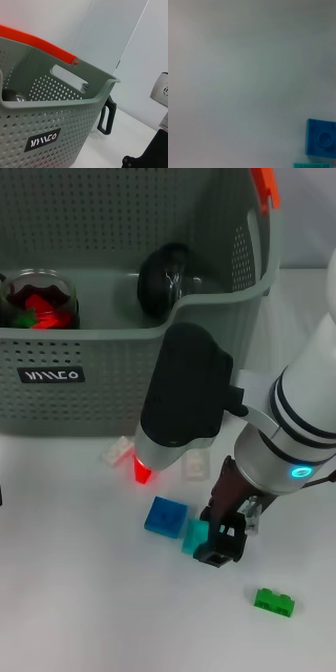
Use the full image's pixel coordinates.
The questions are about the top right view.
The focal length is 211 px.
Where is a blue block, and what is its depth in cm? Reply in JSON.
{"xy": [324, 138], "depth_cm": 19.4}
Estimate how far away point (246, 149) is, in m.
0.200
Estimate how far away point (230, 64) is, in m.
0.224
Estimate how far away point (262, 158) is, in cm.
19.8
